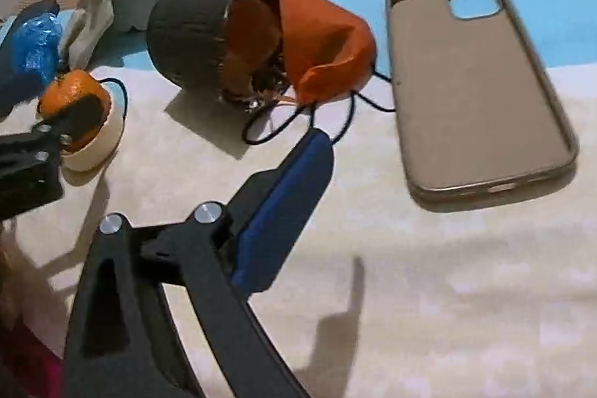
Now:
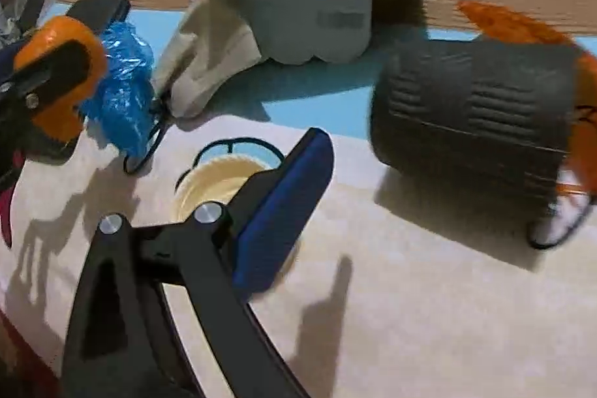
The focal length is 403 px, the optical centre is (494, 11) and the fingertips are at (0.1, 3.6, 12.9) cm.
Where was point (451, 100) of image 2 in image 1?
[175, 15]
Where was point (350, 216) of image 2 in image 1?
[145, 119]
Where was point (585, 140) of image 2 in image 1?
[295, 59]
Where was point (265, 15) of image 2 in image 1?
out of view
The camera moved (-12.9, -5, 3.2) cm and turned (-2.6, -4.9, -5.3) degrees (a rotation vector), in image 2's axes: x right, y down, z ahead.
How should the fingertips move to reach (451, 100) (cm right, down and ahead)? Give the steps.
Match in image 1: (175, 15)
Lens distortion: too large to triangulate
Depth: about 13.4 cm
Right of the camera = (x - centre x) * depth / focal length = (451 - 494) * 13.4 / 403 = -1.4 cm
Down from the camera = (y - centre y) * depth / focal length = (100 - 11) * 13.4 / 403 = 3.0 cm
From the fingertips = (right, down, depth) - fingertips = (-1.4, 3.0, 13.4) - (0.1, 3.6, 12.9) = (-1.5, -0.6, 0.5) cm
Between the fingers? maybe
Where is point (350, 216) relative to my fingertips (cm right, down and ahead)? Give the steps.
Match in image 1: (145, 119)
Lens distortion: too large to triangulate
Depth: about 14.8 cm
Right of the camera: about -6.2 cm
Down from the camera: about 8.8 cm
From the fingertips = (right, down, depth) - fingertips = (-6.2, 8.8, 14.8) - (0.1, 3.6, 12.9) = (-6.3, 5.2, 1.9) cm
Between the fingers? no
